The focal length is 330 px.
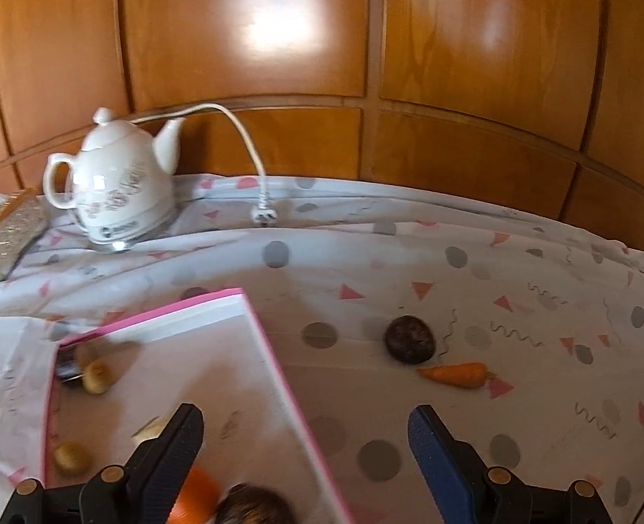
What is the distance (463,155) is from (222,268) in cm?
39.3

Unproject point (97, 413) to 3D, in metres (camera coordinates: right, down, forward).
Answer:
(-0.179, 0.111, 0.190)

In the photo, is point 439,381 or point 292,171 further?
point 292,171

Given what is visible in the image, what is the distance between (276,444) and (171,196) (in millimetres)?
384

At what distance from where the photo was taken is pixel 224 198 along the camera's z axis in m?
0.488

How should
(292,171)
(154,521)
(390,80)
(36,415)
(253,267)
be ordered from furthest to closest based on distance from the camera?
(292,171)
(390,80)
(253,267)
(36,415)
(154,521)

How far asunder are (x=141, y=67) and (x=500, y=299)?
1.998 ft

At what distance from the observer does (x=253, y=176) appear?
1.589 ft

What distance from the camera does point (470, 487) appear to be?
6.0 cm

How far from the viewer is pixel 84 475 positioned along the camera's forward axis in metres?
0.146

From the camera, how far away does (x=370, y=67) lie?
1.320ft

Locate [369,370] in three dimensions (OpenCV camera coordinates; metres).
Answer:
(0.038, 0.085, 0.246)

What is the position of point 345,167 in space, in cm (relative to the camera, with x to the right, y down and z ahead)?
(3.6, -14.8, 49.3)

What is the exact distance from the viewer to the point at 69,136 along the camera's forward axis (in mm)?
455

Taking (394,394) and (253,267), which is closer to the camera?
(394,394)

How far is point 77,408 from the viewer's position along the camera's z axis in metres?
0.190

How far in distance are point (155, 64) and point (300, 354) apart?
48.3 cm

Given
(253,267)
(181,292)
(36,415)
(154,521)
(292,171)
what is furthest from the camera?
(292,171)

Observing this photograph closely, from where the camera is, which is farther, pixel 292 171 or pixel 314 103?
pixel 292 171

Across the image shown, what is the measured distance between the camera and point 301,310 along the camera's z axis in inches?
11.69

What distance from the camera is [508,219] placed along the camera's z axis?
48.0 centimetres

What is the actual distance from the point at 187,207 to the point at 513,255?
47.6 cm

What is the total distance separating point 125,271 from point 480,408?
1.286ft
